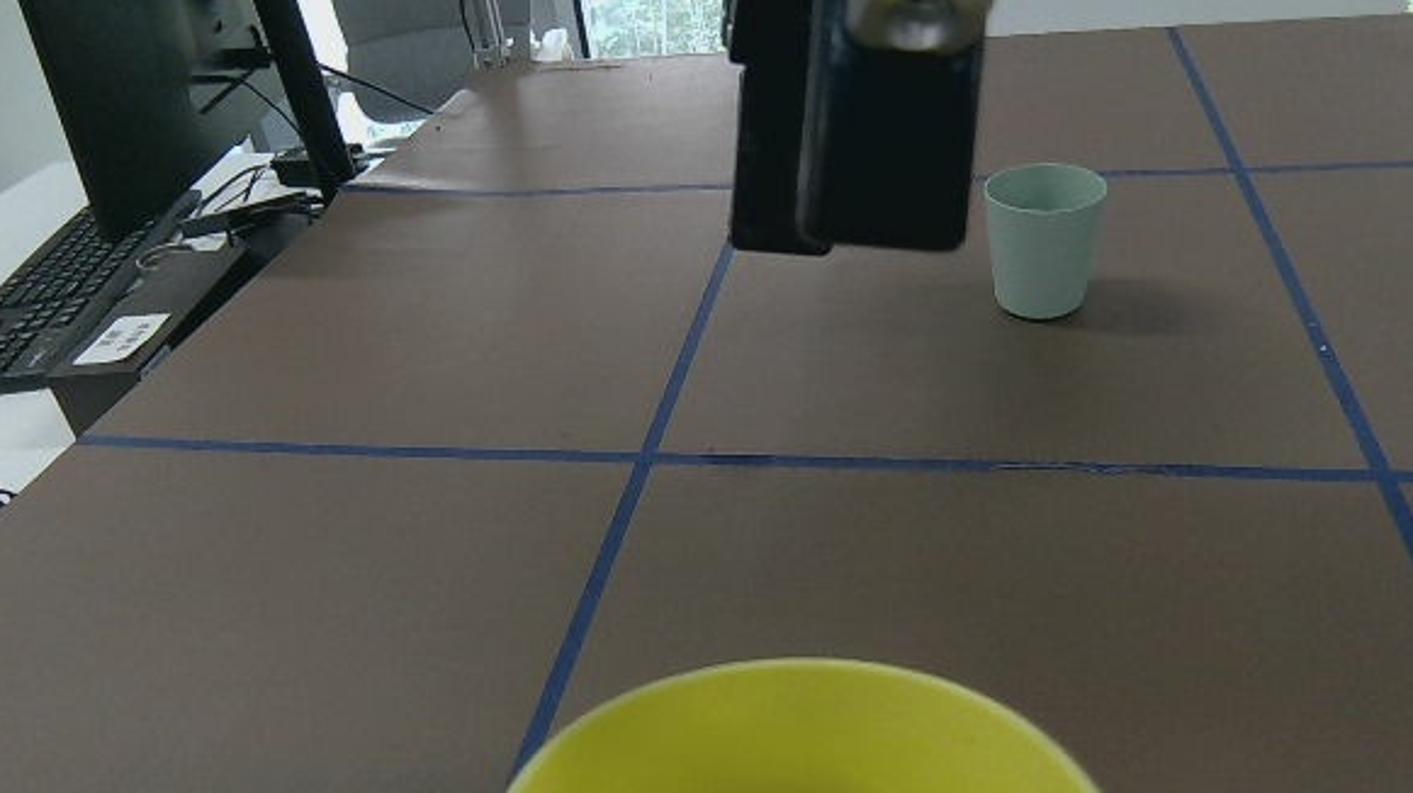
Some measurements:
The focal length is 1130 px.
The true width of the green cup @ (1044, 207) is 7 cm.
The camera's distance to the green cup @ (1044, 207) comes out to 77 cm.
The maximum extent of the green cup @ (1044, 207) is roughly 10 cm.
